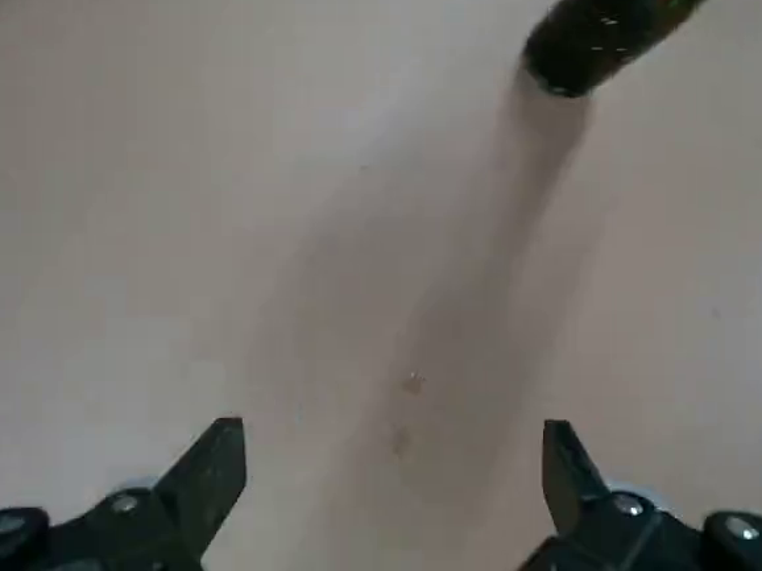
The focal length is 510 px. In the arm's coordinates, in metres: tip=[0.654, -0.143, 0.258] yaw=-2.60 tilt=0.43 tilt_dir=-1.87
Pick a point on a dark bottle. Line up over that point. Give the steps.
Dark bottle: at (618, 12)
Spot straight below the gripper: (313, 374)
Error right in the picture ~ 0.218 m
Error up in the picture ~ 0.282 m
Picture right, in the arm's axes = (cos(yaw), sin(yaw)) = (cos(-2.60), sin(-2.60)) = (-0.857, -0.516)
Picture up, in the arm's axes = (-sin(yaw), cos(yaw)) = (0.516, -0.857)
Move = error right * picture right + error up * picture up = 0.218 * (-0.857, -0.516) + 0.282 * (0.516, -0.857) = (-0.041, -0.354) m
New position = tip + move = (0.654, -0.143) + (-0.041, -0.354) = (0.613, -0.497) m
Distance to move = sqrt((-0.041)**2 + (-0.354)**2) = 0.356 m
Already lined up (within 0.02 m)? 0.356 >= 0.02, so no
